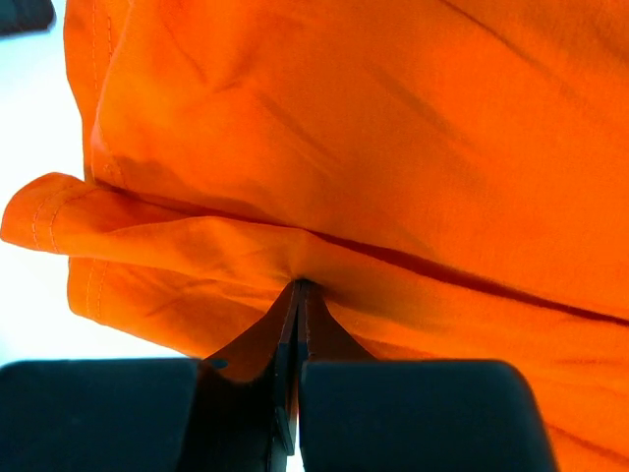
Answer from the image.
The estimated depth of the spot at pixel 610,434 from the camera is 12.6 centimetres.
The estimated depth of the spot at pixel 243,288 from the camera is 14.8 centimetres.
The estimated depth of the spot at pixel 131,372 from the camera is 3.3 centimetres.
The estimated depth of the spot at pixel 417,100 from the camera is 10.5 centimetres.
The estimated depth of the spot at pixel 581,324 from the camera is 11.3 centimetres.
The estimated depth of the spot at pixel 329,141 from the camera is 11.7 centimetres.
